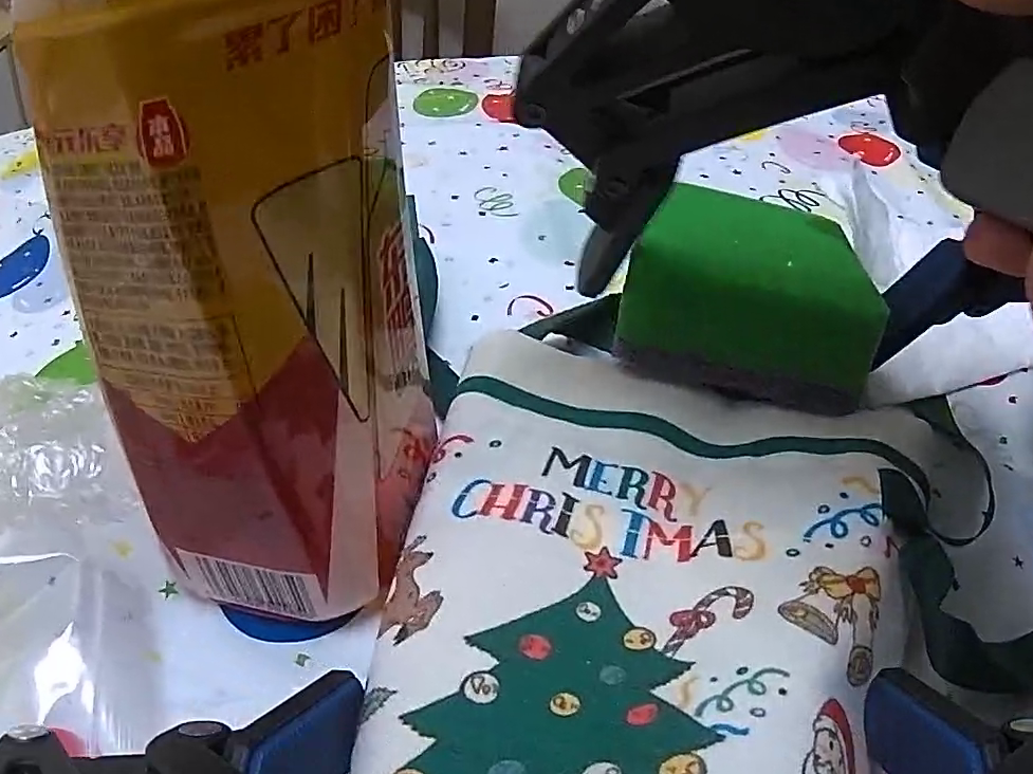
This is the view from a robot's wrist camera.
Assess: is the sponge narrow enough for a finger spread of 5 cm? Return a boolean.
false
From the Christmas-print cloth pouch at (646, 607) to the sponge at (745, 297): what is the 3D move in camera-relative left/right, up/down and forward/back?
2.6 cm right / 6.9 cm up / 3.8 cm forward
